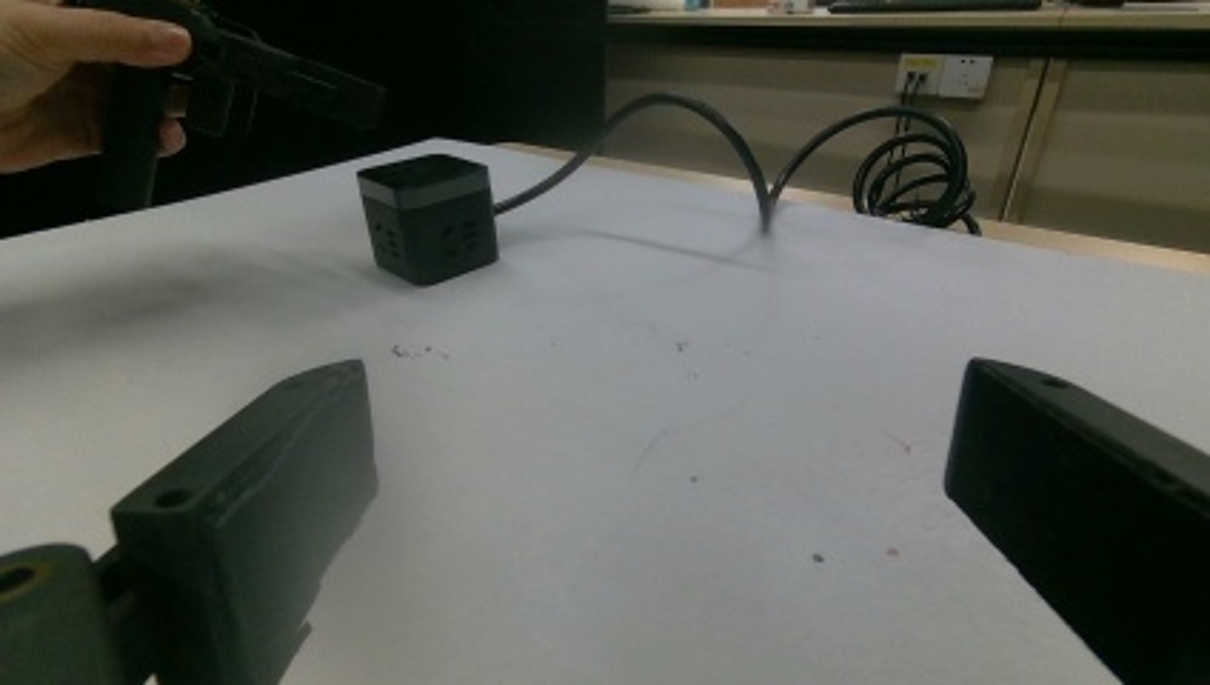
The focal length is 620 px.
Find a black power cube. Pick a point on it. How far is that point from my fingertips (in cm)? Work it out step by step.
Where the fingertips would meet: pixel (652, 389), depth ≈ 11.2 cm
Black power cube: pixel (426, 192), depth ≈ 32.7 cm
Ahead = object depth - fingertip depth = 32.7 - 11.2 = 21.5 cm
Right of the fingertips ≈ -10.2 cm
Down from the fingertips ≈ -8.8 cm
Distance = √(ahead² + right² + down²) = √(21.5² + (-10.2)² + (-8.8)²) = 25.4 cm
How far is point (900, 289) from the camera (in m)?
0.322
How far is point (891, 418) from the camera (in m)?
0.230
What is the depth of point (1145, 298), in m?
0.303
